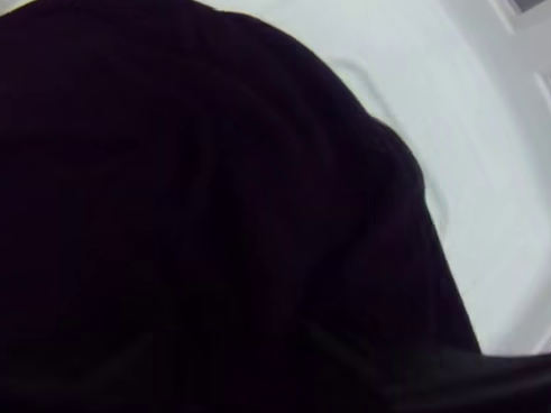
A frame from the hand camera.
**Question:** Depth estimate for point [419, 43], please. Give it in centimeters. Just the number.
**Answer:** 17.5

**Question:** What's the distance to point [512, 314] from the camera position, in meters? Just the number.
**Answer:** 0.183

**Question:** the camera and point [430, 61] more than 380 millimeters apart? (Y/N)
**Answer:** N

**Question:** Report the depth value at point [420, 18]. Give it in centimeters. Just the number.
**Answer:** 17.5

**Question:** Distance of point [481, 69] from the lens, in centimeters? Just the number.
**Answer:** 18.1

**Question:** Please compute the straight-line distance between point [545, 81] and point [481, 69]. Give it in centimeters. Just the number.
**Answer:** 4.6

